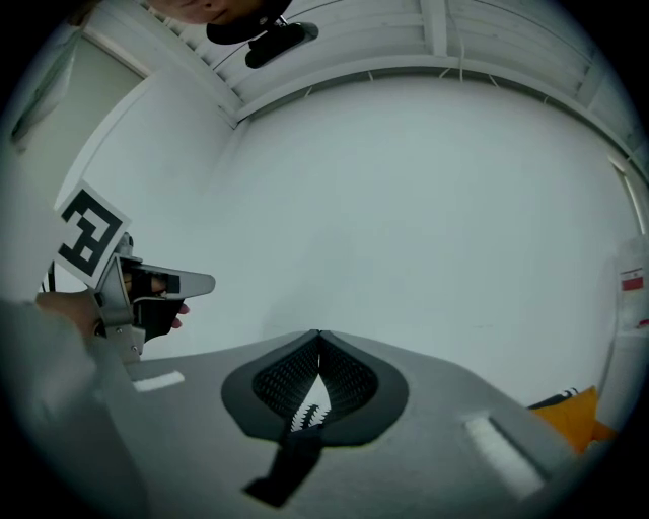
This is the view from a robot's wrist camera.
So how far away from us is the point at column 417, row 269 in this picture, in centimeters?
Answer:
Roughly 46 cm.
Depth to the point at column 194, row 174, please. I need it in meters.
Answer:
Roughly 0.90 m.
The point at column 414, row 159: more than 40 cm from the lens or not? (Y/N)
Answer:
Y.
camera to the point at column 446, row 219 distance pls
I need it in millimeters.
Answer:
Roughly 452 mm.
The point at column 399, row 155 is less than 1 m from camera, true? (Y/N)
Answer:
Y.
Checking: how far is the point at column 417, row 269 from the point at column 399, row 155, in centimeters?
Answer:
Roughly 51 cm.
